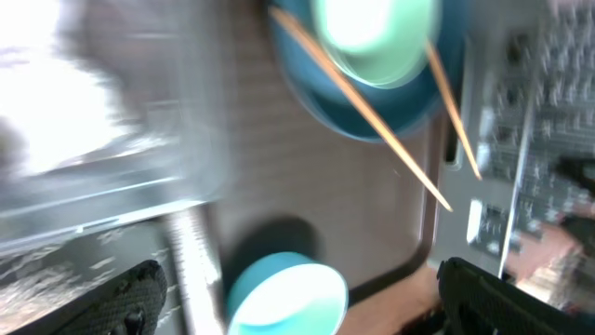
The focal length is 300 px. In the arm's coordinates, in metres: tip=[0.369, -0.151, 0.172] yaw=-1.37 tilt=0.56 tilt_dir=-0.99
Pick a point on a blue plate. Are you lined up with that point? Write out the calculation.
Blue plate: pixel (405, 103)
Spot straight below the gripper: (189, 160)
Gap right in the picture ≈ 0.201 m
Gap up in the picture ≈ 0.043 m
Picture right, in the arm's axes = (cos(yaw), sin(yaw)) = (cos(-1.37), sin(-1.37)) = (0.199, -0.980)
Picture up, in the arm's axes = (-sin(yaw), cos(yaw)) = (0.980, 0.199)
Move = gap right × picture right + gap up × picture up = 0.201 × (0.199, -0.980) + 0.043 × (0.980, 0.199) = (0.082, -0.188) m
New position = tip + move = (0.369, -0.151) + (0.082, -0.188) = (0.451, -0.339) m
Length of the move = √(0.082² + (-0.188)²) = 0.205 m
Lined up (within 0.02 m)? 0.205 ≥ 0.02, so no
